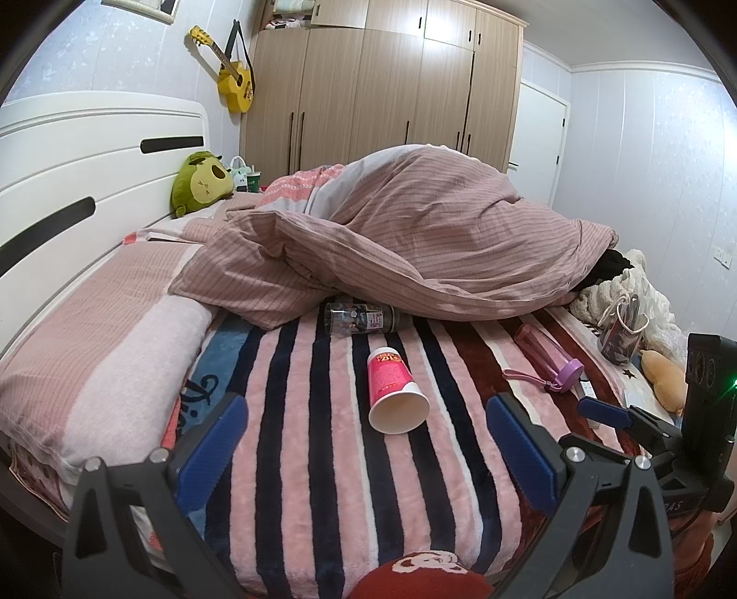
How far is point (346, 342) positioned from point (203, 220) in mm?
593

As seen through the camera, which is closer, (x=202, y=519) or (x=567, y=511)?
(x=567, y=511)

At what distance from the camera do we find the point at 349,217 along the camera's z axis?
657 mm

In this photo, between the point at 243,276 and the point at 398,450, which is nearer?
the point at 398,450

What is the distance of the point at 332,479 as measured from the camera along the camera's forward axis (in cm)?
30.1

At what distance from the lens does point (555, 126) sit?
2041 mm

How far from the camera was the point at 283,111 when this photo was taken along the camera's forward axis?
1.621 metres

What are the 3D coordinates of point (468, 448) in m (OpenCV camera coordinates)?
(0.145, 0.197, 0.353)

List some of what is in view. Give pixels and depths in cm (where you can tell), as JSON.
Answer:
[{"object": "pillow", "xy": [92, 350]}, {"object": "paper cup", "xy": [394, 390], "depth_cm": 34.9}, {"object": "dark printed glass", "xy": [359, 318]}, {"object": "heaped pink quilt", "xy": [438, 231], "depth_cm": 58.1}, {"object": "striped blanket", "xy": [323, 461], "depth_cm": 32.1}, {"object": "purple bottle", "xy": [548, 357], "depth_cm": 50.8}]

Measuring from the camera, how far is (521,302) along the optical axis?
1.772 feet

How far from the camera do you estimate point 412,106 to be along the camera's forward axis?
165.8 cm

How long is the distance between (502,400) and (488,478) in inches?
12.05

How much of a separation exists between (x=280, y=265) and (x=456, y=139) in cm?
194.9

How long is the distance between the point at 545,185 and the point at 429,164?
2822 mm

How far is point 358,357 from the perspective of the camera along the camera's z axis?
504 mm

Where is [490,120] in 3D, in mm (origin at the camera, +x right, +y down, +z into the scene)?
(971, -1494, 1698)

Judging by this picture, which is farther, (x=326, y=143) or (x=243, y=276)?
(x=326, y=143)

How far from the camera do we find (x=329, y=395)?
419mm
